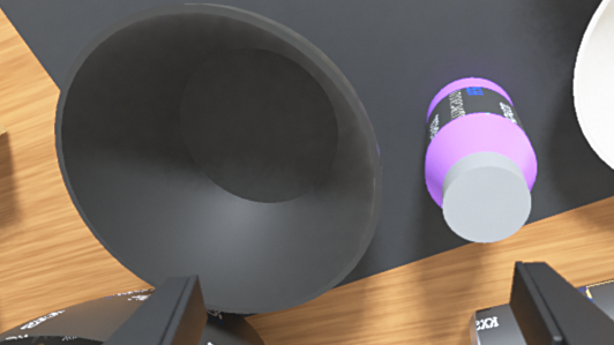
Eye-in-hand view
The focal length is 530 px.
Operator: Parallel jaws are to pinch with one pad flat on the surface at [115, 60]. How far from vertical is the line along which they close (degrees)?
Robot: About 73 degrees.
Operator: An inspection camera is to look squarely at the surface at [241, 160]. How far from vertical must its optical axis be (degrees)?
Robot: About 0 degrees.
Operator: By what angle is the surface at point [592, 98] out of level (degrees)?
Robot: About 44 degrees.
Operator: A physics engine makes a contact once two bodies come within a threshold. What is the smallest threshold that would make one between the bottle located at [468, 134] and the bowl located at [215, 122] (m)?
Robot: About 0.017 metres.
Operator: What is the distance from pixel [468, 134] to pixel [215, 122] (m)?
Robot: About 0.139 metres.
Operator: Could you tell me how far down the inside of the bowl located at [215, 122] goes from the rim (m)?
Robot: About 0.062 metres.
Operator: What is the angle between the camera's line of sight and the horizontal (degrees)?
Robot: About 63 degrees.
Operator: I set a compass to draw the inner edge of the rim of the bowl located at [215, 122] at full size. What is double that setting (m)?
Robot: About 0.133 metres.
